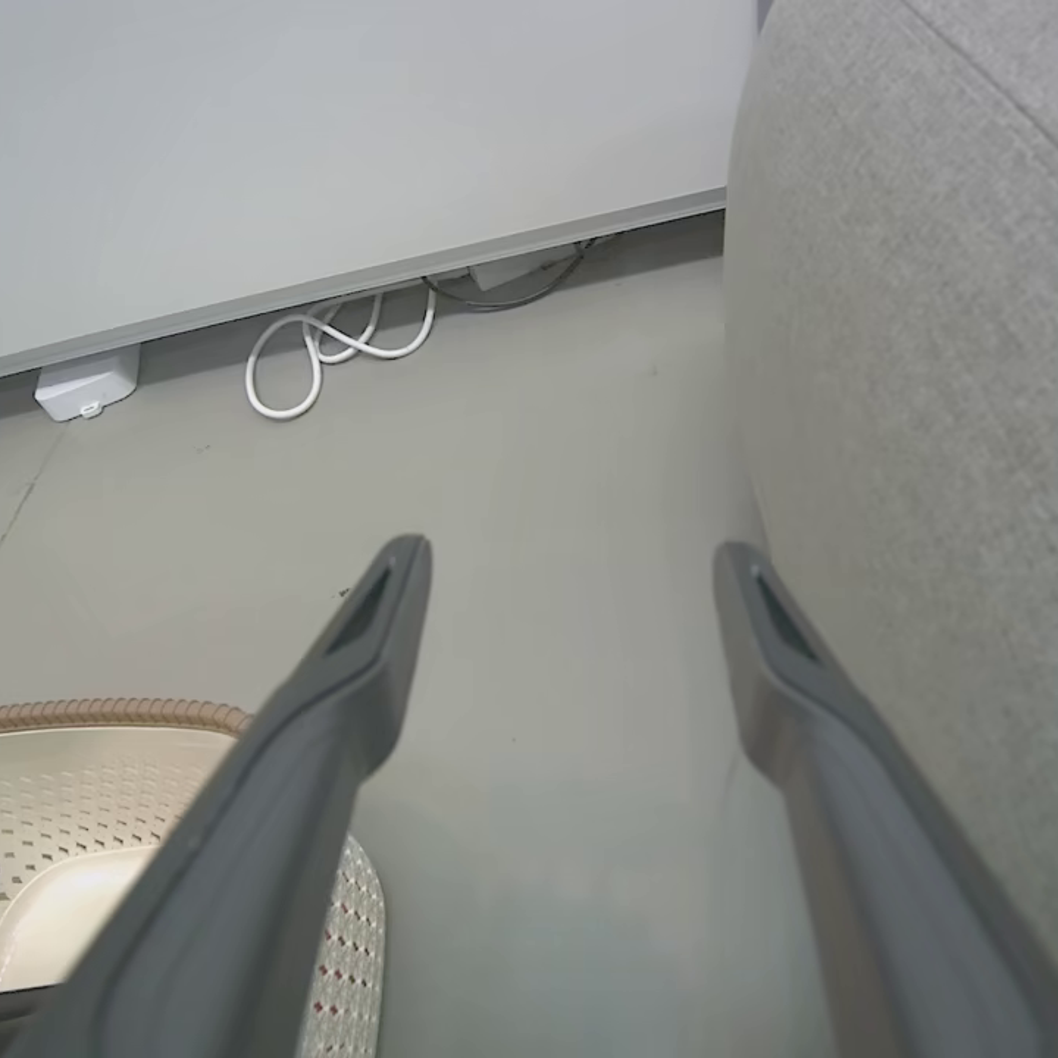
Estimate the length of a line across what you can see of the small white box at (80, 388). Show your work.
Physical size ≈ 9.8 cm
Edges: (37, 399), (137, 374)
Size in the image = √((137 − 37)² + (399 − 374)²) = 103 px
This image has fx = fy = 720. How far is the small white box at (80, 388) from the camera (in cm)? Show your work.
Depth = focal length × physical size ÷ size in the image = 720 × 9.8 ÷ 103 = 68.5 cm
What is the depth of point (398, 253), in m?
0.648
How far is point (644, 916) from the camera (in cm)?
37.3
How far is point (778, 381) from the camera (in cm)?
26.9
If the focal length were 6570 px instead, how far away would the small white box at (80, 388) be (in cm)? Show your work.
Depth = focal length × physical size ÷ size in the image = 6570 × 9.8 ÷ 103 = 625.1 cm
